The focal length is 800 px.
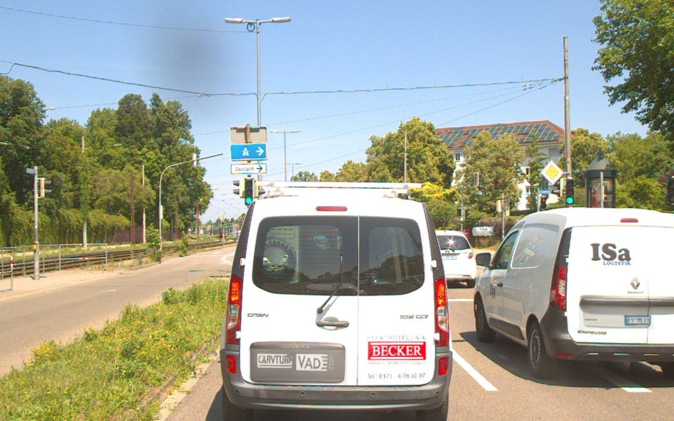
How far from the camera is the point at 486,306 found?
36.9ft

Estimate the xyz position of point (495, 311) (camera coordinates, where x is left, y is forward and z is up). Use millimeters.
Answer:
(-2110, 10626, -1285)

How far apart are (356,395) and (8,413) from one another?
2.50 meters

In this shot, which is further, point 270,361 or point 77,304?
point 77,304

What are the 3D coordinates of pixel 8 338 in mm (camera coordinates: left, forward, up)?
(4797, 11646, -1778)

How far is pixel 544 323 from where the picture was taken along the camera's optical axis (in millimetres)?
8339

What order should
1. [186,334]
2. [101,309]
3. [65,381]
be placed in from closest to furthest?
[65,381]
[186,334]
[101,309]

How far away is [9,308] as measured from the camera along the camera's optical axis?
16968 mm

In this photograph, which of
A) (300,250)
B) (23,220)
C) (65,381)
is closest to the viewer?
(300,250)

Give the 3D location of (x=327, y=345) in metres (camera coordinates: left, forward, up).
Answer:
(0.06, 5.48, -0.89)

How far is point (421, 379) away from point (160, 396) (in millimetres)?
2614

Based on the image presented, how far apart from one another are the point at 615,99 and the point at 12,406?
44.5 metres

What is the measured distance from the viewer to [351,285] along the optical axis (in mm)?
5568

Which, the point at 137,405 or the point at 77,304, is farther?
the point at 77,304

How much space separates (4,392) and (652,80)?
39.5 meters

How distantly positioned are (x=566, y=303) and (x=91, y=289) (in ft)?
56.6

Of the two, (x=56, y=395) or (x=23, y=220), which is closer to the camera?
(x=56, y=395)

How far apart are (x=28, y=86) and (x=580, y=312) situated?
6790 cm

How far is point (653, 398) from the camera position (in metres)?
7.48

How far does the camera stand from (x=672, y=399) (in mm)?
7477

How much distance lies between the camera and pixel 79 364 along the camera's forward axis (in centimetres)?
766

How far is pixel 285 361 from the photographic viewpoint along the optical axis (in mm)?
5551

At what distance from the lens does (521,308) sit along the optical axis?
30.7 ft
